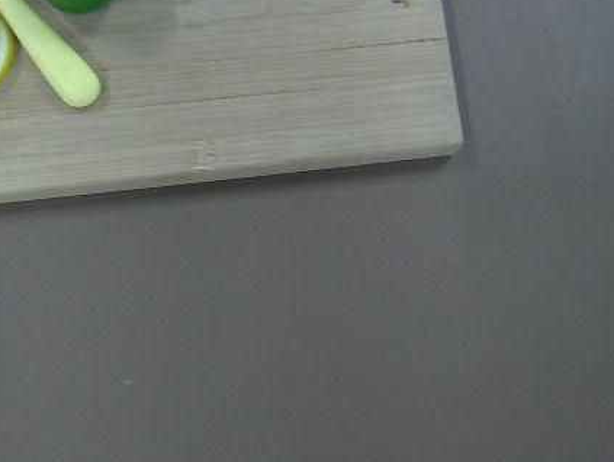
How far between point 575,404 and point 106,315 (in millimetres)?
261

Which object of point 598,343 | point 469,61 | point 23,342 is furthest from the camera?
point 469,61

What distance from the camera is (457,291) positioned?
380 millimetres

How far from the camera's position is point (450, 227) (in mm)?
387

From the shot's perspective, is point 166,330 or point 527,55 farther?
point 527,55

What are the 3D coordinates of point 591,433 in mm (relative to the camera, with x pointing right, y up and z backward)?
(155, -111, -370)

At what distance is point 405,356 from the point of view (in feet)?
1.21

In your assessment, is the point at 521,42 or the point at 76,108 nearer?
the point at 76,108

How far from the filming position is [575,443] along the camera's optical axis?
36.8 cm

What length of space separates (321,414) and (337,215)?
110 mm

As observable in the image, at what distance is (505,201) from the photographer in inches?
15.49

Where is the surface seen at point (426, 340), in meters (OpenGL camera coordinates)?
(0.065, -0.060, -0.372)

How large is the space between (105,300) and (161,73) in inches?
5.04

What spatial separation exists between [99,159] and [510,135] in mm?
233

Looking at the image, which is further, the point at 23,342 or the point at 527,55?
the point at 527,55

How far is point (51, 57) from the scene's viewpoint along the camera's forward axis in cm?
36.0

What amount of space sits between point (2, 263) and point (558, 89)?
0.33 meters

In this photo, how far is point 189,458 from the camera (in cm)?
34.7

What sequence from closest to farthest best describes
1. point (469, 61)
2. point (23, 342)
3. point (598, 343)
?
point (23, 342)
point (598, 343)
point (469, 61)

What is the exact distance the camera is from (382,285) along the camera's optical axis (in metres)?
0.38

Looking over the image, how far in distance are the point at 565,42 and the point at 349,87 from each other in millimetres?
139

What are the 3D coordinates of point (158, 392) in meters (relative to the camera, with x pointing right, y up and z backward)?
(-0.079, -0.086, -0.353)

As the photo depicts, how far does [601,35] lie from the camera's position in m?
0.42
